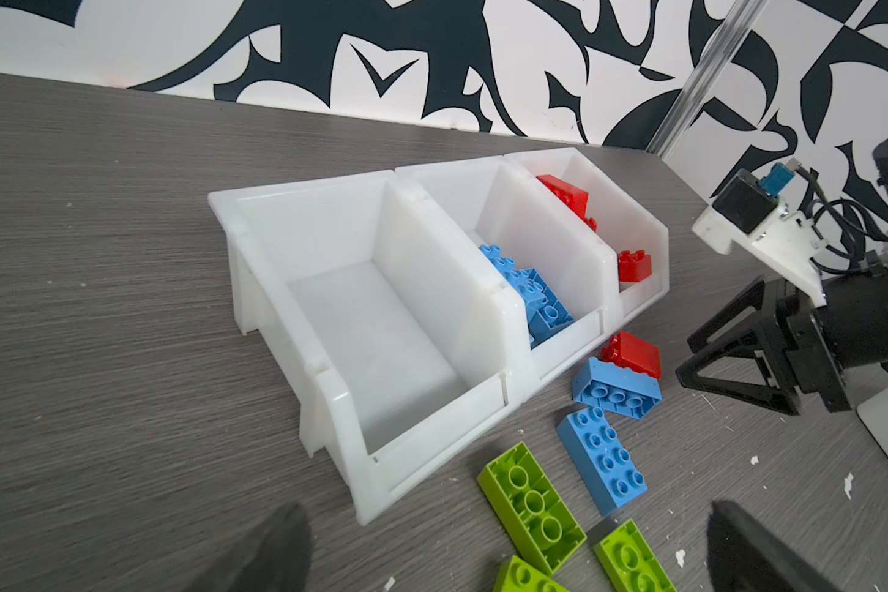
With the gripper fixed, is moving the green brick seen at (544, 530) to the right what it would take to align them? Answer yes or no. No.
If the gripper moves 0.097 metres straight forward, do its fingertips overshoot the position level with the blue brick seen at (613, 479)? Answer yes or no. No.
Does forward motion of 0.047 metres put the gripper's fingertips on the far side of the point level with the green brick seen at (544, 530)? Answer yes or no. No.
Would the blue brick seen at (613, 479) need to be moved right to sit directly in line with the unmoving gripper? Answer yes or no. No.
